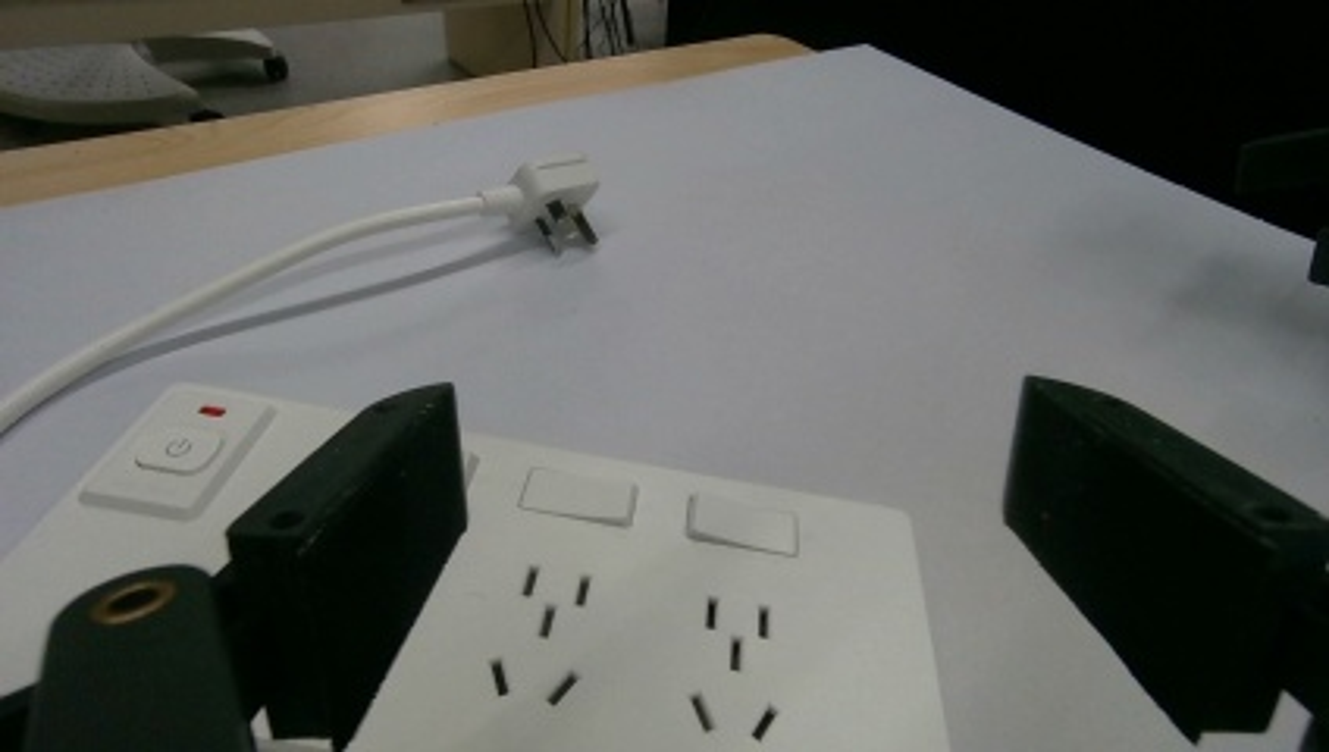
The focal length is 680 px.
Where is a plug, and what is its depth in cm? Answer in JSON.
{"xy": [540, 198], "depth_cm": 28.1}
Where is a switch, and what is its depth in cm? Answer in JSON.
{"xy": [731, 524], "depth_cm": 18.0}
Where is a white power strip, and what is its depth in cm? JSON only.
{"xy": [672, 609], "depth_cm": 16.2}
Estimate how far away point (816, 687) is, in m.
0.153
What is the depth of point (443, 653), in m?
0.147
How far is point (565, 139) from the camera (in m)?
0.381
